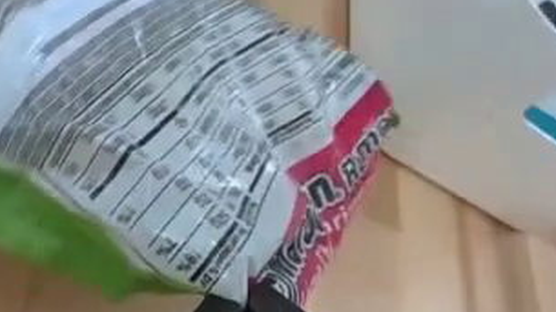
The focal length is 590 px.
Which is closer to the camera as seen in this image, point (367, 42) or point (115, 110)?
point (115, 110)

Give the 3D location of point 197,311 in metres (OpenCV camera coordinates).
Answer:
(-0.013, 0.024, 0.091)

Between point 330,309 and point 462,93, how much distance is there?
92 mm

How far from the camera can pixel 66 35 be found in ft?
0.380

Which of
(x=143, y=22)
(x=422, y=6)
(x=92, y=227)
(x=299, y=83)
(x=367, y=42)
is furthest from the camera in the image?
(x=367, y=42)

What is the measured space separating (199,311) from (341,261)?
0.132 metres

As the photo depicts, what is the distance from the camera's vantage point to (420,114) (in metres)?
0.241

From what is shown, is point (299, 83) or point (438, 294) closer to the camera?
point (299, 83)

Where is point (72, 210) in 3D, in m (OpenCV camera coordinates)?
(-0.038, 0.010, 0.104)

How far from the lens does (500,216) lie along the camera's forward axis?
282 mm

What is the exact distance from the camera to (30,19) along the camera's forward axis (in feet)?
0.372

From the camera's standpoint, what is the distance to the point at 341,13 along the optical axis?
0.991 feet

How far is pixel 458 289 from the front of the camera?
0.254 metres

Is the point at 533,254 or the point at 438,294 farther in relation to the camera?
the point at 533,254

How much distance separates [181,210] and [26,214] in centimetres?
2.9

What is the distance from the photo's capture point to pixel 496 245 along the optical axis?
289 millimetres

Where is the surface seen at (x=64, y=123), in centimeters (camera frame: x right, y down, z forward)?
(-4.0, -0.6, 10.7)

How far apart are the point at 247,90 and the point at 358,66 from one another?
5.1cm

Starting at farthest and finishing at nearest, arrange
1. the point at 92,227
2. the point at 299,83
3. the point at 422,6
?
the point at 422,6 → the point at 299,83 → the point at 92,227

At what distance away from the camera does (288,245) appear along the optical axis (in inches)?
4.94

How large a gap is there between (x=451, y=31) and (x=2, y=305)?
0.172 metres

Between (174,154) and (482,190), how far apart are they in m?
0.187

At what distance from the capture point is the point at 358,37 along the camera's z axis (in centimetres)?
27.8
